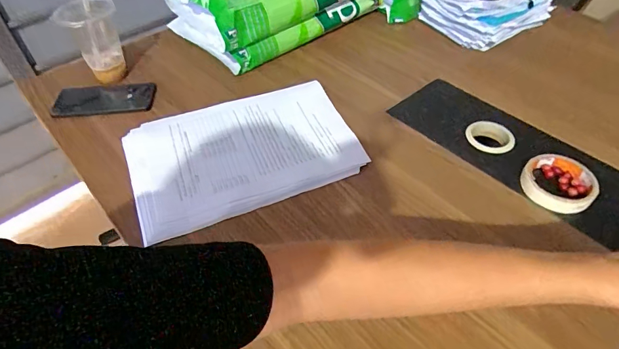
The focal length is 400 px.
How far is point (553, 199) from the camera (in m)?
0.53
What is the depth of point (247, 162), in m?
0.57
